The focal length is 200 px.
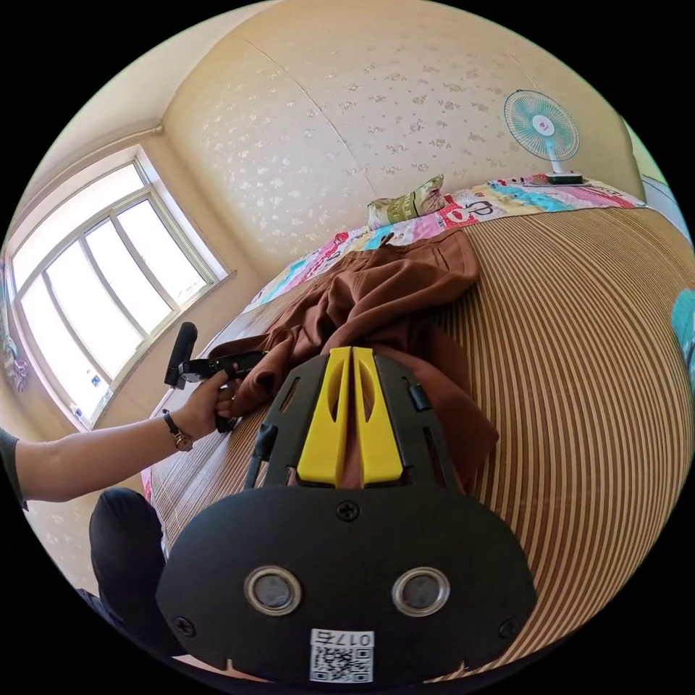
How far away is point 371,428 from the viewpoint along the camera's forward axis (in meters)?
0.073

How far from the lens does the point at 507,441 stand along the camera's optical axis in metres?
0.113

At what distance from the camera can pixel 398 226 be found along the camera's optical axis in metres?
0.812

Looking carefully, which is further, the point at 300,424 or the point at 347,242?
the point at 347,242

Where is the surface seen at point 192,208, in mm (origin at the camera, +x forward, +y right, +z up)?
(1243, -1416, 1318)

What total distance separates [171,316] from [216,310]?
400 millimetres

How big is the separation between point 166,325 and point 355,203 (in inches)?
63.83

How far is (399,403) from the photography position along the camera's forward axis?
8.1cm

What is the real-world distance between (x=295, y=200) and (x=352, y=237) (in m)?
0.610

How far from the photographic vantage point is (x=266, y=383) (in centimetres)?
27.3

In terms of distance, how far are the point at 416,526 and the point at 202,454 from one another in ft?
1.314

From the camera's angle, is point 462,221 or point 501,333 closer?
point 501,333

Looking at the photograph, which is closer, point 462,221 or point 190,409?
point 190,409

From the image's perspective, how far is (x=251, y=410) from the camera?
300 millimetres

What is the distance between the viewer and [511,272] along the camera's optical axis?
0.769 feet

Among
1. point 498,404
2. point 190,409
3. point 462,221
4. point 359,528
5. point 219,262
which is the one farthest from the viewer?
point 219,262

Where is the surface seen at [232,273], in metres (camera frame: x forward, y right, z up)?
(1.604, -1.041, 0.721)

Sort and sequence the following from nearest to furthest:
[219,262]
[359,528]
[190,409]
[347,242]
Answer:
[359,528] → [190,409] → [347,242] → [219,262]

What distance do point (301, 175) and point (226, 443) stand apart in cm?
151.0

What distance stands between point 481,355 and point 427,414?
0.481ft

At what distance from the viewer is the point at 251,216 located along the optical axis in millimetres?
1380

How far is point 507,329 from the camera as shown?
0.591ft

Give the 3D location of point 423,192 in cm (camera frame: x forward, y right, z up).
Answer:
(75.8, 37.1, 76.5)
